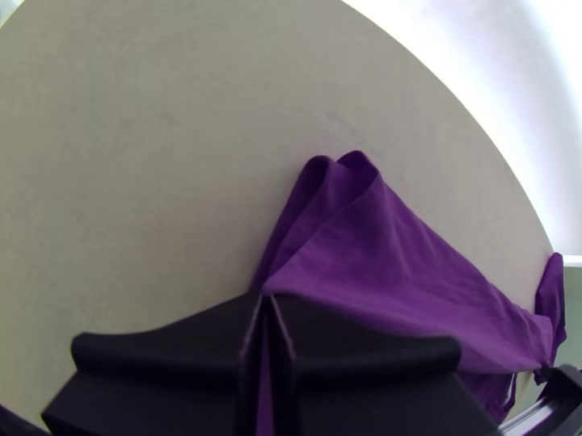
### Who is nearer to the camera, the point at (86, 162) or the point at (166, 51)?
Closer: the point at (86, 162)

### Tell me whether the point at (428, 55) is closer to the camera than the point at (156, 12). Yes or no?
No

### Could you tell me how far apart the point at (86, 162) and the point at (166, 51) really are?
0.087 m

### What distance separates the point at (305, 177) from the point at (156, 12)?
~0.160 m

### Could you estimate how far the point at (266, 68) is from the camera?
Estimated at 0.170 m.

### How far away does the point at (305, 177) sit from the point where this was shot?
0.174 m from the camera.

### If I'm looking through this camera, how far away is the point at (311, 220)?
Maybe 0.167 m.

